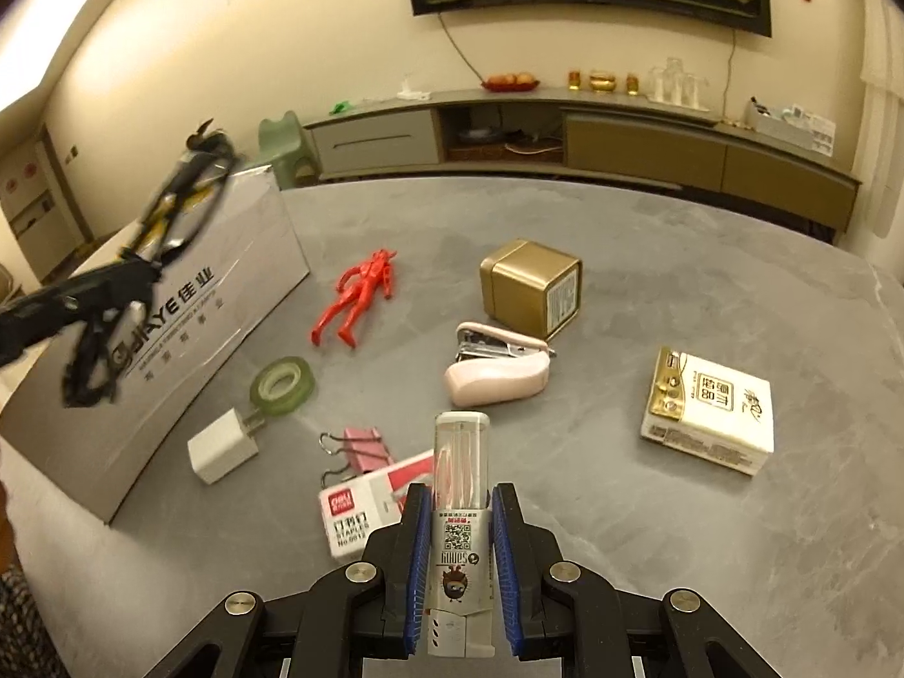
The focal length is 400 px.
Input: What would you say the width of the pale pink stapler seen at x=499, y=365 is?
Options: 5.2 centimeters | 10.2 centimeters
Output: 5.2 centimeters
Input: Does the green tape roll seen at x=284, y=386 or the pale pink stapler seen at x=499, y=365 sit farther from the camera?
Options: the pale pink stapler | the green tape roll
Output: the green tape roll
Input: please estimate depth for the gold tin seen at x=531, y=284
Options: 22.7 centimeters | 11.4 centimeters | 5.7 centimeters
Output: 22.7 centimeters
